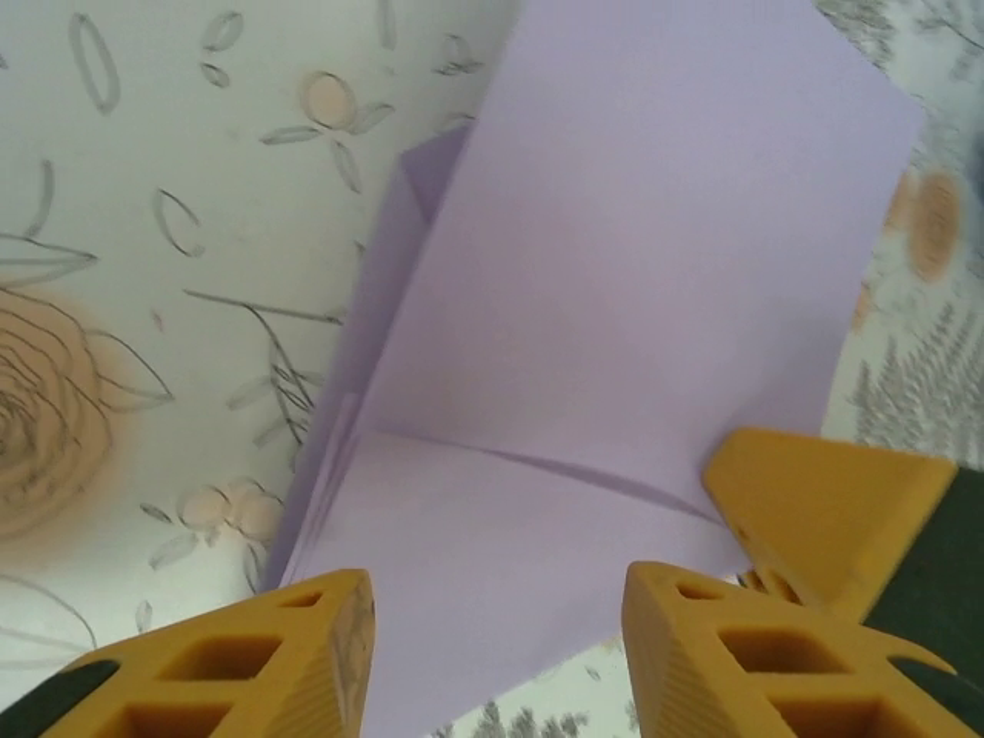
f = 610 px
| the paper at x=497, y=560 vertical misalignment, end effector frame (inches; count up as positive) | -0.8 |
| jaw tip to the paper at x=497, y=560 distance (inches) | 1.4 |
